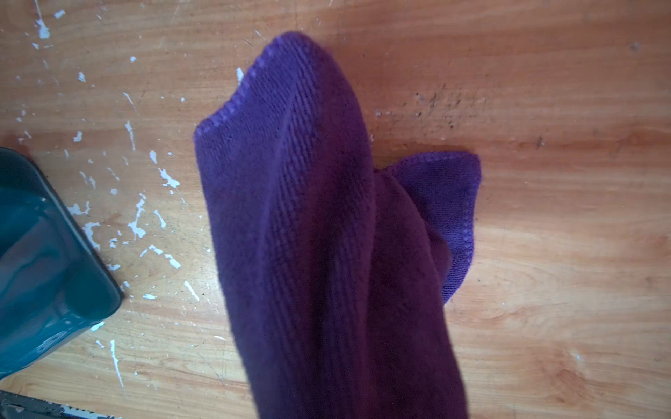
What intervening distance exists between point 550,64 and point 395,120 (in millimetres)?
86

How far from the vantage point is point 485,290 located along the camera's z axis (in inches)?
6.19

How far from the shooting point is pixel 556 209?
0.463ft

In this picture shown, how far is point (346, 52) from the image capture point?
0.147 metres

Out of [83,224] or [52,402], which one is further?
[52,402]

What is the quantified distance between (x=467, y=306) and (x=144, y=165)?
0.263m

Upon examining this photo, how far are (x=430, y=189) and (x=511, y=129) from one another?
0.057 m

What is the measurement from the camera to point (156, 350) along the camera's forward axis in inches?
8.81

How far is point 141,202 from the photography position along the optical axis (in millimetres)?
196

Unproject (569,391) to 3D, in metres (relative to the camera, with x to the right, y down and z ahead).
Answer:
(0.161, 0.116, 0.158)

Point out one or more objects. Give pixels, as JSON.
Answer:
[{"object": "purple cloth", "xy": [308, 217]}]

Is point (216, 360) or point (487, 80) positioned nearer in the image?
point (487, 80)

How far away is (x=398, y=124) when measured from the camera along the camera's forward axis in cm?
14.9

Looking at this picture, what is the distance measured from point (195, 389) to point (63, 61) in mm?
286

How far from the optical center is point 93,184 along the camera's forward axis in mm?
202

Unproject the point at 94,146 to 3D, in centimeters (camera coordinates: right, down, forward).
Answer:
(-19.6, -4.7, 19.5)

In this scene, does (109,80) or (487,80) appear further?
(109,80)

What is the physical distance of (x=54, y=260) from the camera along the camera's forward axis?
0.196 metres
